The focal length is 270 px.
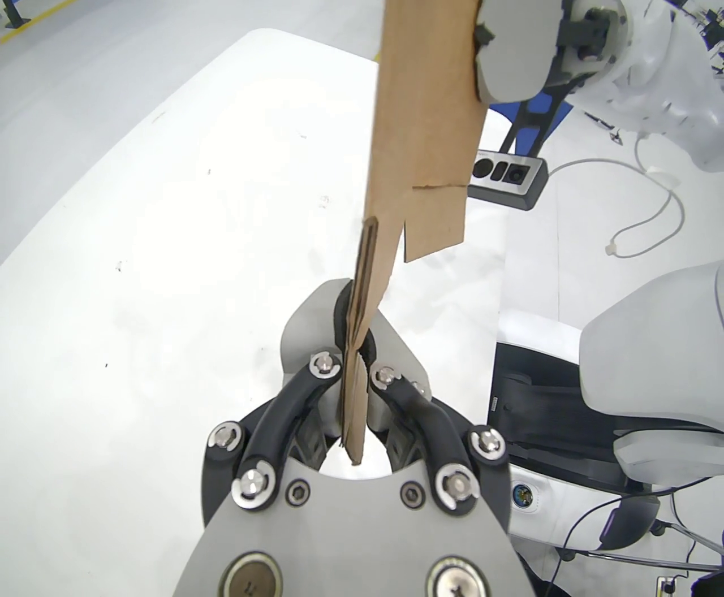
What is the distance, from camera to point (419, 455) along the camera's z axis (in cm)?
7.0

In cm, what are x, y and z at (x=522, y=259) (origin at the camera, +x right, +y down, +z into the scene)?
(86.5, -23.1, 134.8)

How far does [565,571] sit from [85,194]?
1.553 metres

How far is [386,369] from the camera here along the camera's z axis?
0.089 m

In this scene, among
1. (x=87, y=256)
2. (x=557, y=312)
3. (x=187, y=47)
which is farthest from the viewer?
(x=187, y=47)

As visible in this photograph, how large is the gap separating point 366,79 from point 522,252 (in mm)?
1213

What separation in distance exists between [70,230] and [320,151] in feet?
1.159

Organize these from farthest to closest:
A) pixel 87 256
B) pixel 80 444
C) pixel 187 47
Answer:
1. pixel 187 47
2. pixel 87 256
3. pixel 80 444

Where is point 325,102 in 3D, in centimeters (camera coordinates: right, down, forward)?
(-4.7, -36.5, 47.5)

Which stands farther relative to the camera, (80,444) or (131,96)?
(131,96)

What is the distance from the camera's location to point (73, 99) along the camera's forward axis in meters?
1.247

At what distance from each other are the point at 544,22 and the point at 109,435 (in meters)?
0.427

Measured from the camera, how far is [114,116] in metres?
1.248

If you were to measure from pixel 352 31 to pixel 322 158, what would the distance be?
7.966 ft

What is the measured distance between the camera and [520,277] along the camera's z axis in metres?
1.300

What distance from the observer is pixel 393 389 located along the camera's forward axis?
8.4 cm

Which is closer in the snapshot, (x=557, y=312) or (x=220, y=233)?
(x=220, y=233)

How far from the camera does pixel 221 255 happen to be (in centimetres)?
33.1

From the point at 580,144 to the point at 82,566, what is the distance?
294.5 centimetres

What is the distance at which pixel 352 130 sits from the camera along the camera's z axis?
0.458m

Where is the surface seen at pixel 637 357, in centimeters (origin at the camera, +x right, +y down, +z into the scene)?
(33.8, 6.2, 29.7)

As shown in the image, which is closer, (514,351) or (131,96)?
(514,351)

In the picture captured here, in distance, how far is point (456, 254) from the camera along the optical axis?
391 mm
